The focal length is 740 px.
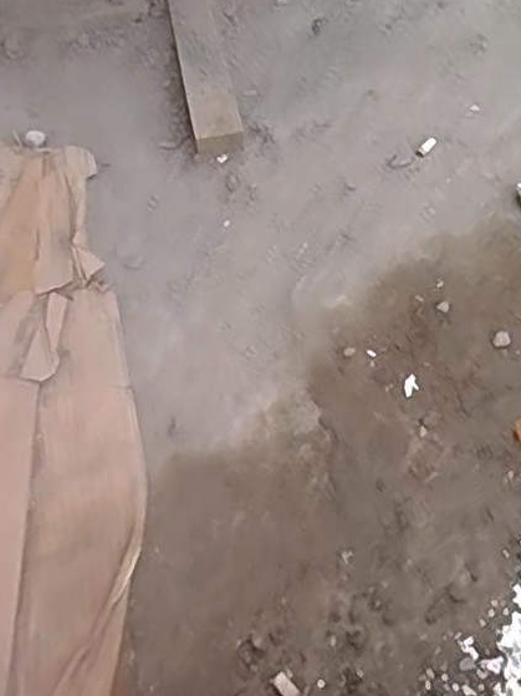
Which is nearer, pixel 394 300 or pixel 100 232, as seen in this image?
pixel 394 300

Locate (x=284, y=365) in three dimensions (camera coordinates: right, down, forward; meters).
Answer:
(0.022, 0.014, 0.675)

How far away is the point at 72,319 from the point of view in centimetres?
71.9

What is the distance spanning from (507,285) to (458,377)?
0.113m

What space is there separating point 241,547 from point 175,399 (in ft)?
0.473

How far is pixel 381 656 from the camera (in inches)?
21.10

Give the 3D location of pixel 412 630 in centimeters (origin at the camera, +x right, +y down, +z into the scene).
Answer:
(10.7, 19.5, 54.1)

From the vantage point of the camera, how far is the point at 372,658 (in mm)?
537

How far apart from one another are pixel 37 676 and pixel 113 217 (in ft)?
1.424

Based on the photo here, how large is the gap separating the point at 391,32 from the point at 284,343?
0.492 meters

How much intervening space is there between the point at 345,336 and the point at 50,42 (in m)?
0.593

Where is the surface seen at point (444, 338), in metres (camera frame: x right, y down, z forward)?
(0.167, -0.010, 0.665)

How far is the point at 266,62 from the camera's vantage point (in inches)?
36.00

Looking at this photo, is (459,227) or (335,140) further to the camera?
(335,140)

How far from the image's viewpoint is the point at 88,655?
56.1cm

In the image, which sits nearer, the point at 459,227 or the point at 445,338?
the point at 445,338

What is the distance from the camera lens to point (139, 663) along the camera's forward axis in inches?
22.08

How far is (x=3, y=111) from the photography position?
89.9 centimetres

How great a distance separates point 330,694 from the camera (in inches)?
20.91

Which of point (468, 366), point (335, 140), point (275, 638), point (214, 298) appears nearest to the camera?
point (275, 638)

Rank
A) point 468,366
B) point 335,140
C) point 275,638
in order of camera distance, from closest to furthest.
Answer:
point 275,638 → point 468,366 → point 335,140

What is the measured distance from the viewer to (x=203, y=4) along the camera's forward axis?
954mm

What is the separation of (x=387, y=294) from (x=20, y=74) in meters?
0.583
